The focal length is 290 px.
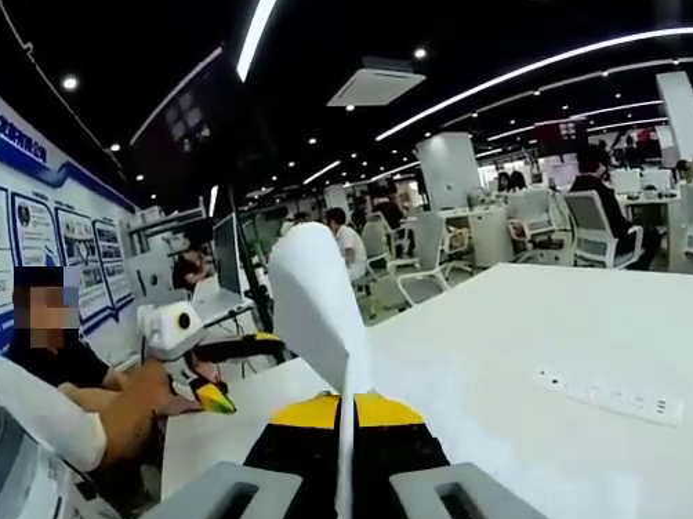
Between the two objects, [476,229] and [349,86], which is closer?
[349,86]

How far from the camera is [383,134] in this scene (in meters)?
5.208

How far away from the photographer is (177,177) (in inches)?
33.00

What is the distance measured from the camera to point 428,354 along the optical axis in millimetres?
559

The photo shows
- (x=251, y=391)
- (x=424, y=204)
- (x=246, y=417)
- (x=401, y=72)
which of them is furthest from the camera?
(x=424, y=204)

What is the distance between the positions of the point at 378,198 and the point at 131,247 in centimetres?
440.8

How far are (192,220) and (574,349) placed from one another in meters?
5.314

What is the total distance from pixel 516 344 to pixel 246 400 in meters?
0.557

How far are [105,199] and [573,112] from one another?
28.383 feet

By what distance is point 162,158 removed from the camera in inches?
32.05

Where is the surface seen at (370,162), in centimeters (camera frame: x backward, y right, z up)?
(-539.8, 46.7, 188.6)

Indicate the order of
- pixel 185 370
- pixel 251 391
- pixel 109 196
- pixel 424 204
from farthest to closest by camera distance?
pixel 424 204 → pixel 109 196 → pixel 251 391 → pixel 185 370

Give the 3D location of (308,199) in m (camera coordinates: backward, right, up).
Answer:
(-5.392, -0.717, 1.138)

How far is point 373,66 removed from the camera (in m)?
2.566

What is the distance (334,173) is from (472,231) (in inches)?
116.88

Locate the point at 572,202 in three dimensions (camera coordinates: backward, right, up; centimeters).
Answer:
(-159.7, 162.2, 42.1)

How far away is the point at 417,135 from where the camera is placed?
554.3 cm

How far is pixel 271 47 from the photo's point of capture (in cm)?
231.6

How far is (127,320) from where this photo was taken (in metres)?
2.933

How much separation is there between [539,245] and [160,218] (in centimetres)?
594.0

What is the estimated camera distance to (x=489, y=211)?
10.493 ft

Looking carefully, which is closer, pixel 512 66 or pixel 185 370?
pixel 185 370
